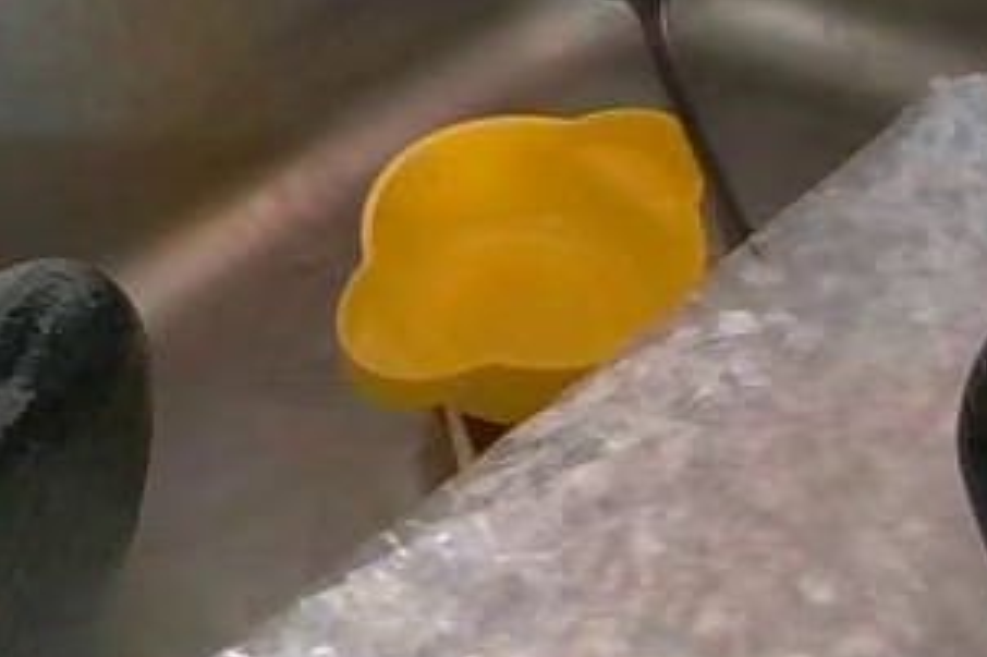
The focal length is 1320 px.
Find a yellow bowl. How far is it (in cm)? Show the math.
Pixel: (527, 240)
Endpoints: (351, 279), (704, 260)
Span in pixels = sqrt((704 - 351)^2 + (279 - 260)^2) = 354 px
Real span: about 11.1 cm
Distance from the camera = focal length * real span / span in pixels = 1320 * 11.1 / 354 = 41.4 cm
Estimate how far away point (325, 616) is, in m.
0.14
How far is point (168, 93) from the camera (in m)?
0.47
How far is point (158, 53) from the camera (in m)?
0.46
